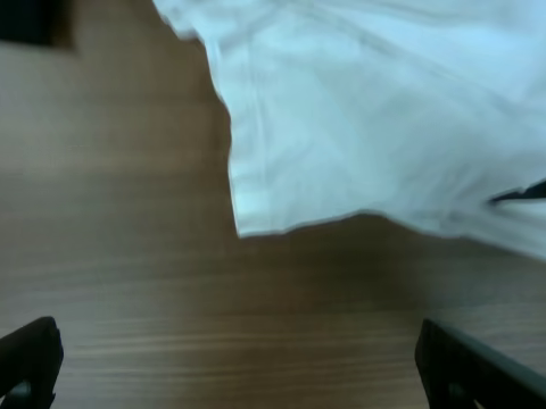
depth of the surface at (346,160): 0.288 m.
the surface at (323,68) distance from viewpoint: 0.270 m.
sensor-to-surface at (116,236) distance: 0.267 m.
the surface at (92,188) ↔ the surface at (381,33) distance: 0.237 m.
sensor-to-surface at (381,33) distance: 0.273 m.
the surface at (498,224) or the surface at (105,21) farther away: The surface at (498,224).
